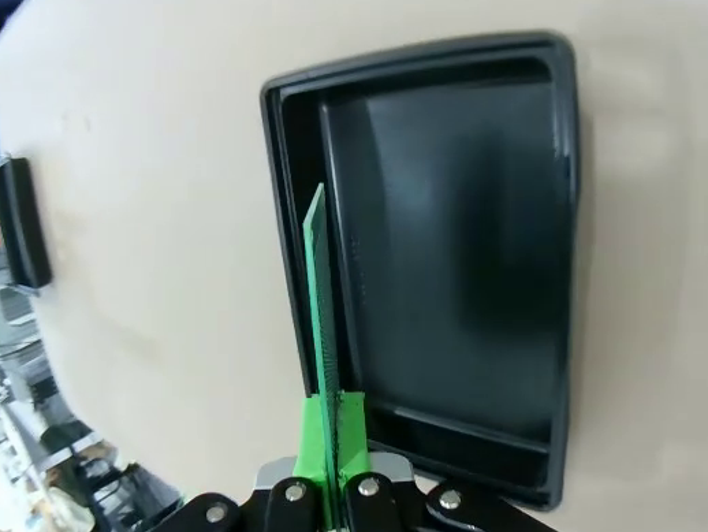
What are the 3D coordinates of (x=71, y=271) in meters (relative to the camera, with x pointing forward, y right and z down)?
(0.502, -0.322, 0.002)

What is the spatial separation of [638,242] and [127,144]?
1.156 feet

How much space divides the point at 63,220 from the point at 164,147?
0.815ft

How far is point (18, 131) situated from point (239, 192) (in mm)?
456

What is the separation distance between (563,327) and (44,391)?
7.708 ft

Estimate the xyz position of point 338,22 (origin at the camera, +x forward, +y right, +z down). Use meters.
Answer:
(0.216, -0.008, -0.116)

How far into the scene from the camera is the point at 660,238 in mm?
158

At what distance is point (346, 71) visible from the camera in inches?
7.45

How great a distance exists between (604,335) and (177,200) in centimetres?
28.0

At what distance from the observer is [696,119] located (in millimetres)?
139

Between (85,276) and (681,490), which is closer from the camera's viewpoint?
(681,490)

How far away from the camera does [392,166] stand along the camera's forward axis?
21.9 centimetres

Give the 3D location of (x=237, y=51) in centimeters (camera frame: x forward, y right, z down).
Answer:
(25.8, -6.6, -12.3)

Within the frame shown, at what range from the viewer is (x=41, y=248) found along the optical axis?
1.756 ft

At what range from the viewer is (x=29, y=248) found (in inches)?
20.46

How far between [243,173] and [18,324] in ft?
6.892

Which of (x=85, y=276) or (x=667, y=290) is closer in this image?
(x=667, y=290)

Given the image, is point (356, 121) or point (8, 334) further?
point (8, 334)

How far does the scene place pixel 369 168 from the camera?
0.227 meters

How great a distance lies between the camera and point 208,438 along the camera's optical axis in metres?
0.406

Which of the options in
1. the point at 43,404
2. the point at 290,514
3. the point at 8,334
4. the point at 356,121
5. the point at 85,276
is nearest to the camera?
the point at 290,514

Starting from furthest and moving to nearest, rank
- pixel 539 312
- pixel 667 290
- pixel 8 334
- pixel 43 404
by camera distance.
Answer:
pixel 43 404, pixel 8 334, pixel 539 312, pixel 667 290

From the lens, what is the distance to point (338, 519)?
108mm
